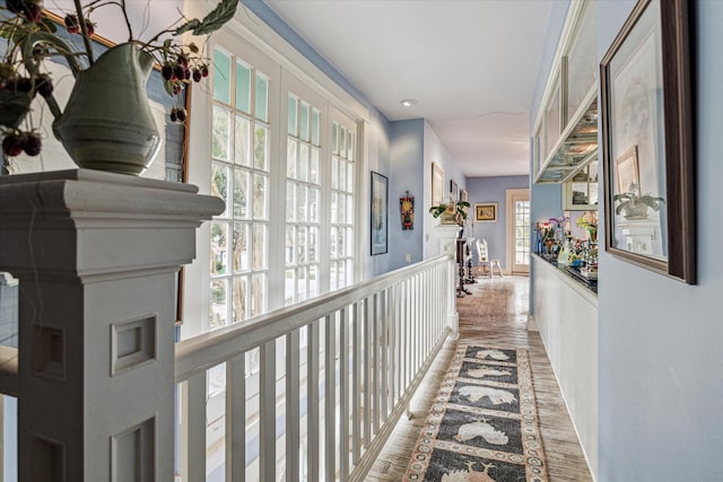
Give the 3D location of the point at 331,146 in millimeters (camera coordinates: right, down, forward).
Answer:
(-260, -823, 3473)

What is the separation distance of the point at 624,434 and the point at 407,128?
13.5 ft

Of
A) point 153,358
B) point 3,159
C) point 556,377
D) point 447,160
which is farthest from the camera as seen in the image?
point 447,160

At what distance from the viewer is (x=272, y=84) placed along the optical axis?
2.62 m

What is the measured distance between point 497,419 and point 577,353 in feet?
1.93

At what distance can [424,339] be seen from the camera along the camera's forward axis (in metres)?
2.81

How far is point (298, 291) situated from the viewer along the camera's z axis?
2955mm

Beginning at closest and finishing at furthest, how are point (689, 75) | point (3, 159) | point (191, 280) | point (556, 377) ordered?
point (689, 75) → point (3, 159) → point (191, 280) → point (556, 377)

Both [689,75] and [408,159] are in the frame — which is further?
[408,159]

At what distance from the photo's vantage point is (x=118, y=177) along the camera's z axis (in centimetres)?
46

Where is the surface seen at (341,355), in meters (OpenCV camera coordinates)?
(-0.07, 0.38, 1.33)

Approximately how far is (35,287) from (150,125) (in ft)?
0.83

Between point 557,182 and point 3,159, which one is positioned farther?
point 557,182

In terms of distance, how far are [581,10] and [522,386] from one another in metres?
2.22

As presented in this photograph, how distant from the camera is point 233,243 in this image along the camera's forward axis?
2256 mm

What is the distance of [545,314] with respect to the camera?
3.37 metres

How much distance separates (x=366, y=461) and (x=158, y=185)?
1.46m

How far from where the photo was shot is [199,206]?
0.56 metres

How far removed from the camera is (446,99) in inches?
161

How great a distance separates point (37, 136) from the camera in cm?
46

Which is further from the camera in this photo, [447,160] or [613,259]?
[447,160]

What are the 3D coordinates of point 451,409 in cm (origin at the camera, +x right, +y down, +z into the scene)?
(53, 100, 238)

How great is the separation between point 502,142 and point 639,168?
5520 millimetres
